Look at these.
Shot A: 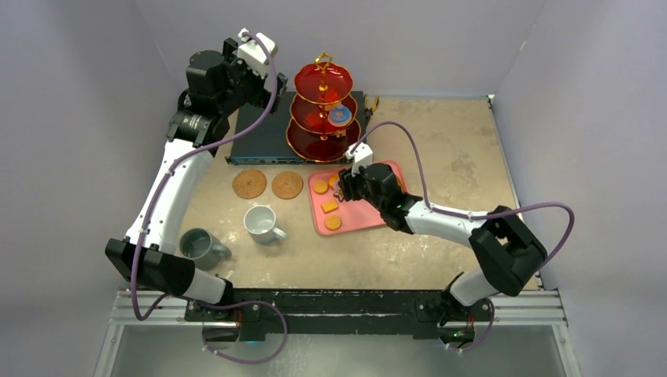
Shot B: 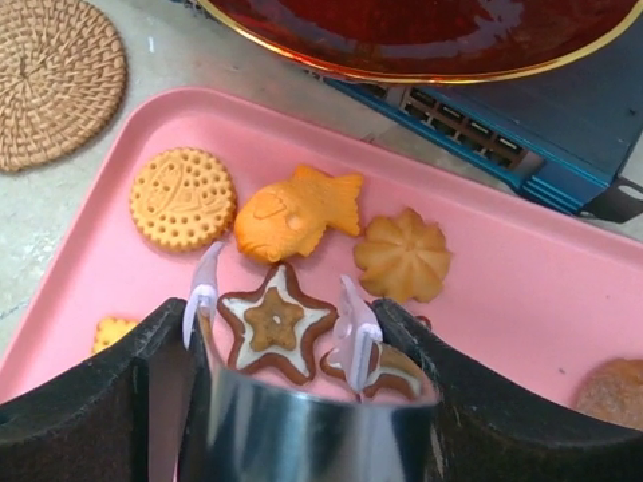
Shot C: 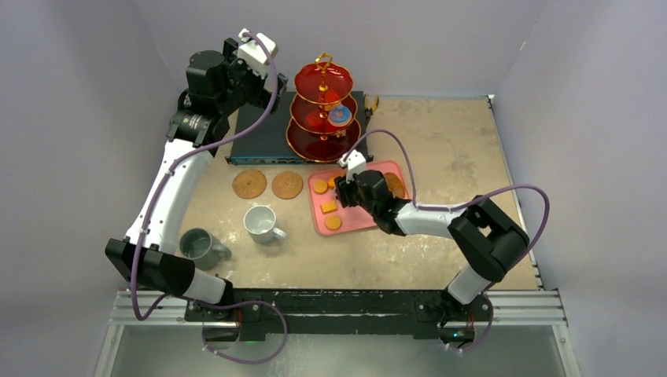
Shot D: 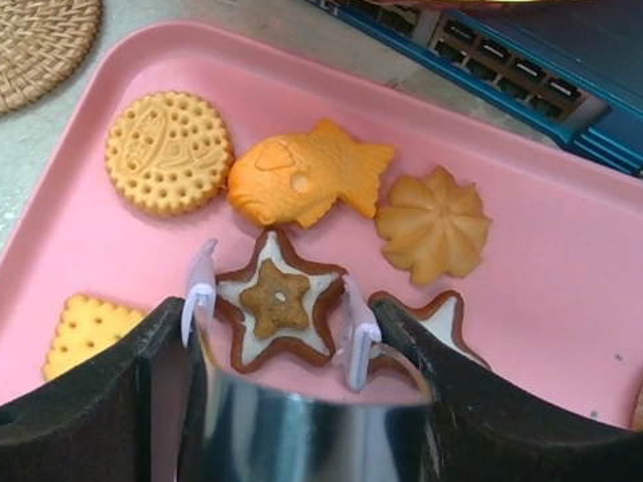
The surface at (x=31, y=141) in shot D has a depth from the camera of 22 cm.
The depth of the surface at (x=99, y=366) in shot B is 10 cm.
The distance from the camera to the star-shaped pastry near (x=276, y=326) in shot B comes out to 24 cm.
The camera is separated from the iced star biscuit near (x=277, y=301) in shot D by 20 cm.
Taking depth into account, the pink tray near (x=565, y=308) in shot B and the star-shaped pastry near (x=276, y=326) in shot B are 13 cm apart.
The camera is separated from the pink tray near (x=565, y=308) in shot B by 26 cm.
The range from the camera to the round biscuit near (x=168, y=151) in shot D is 21 cm.
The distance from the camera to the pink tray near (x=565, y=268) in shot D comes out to 22 cm.
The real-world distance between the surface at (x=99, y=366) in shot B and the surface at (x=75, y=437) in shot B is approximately 3 cm.
